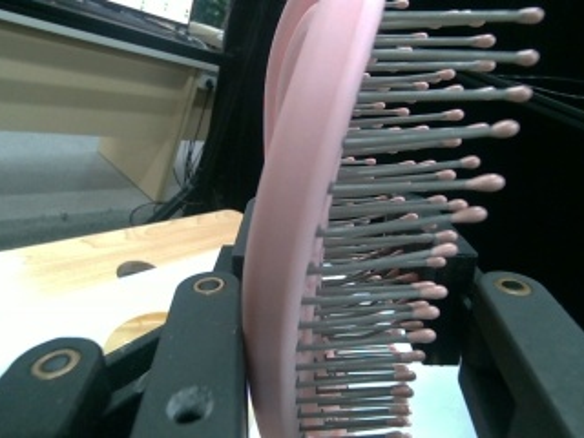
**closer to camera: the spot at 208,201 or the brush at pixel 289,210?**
brush at pixel 289,210

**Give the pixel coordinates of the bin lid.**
Bin lid not found

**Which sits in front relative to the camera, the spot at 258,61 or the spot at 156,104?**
spot at 258,61

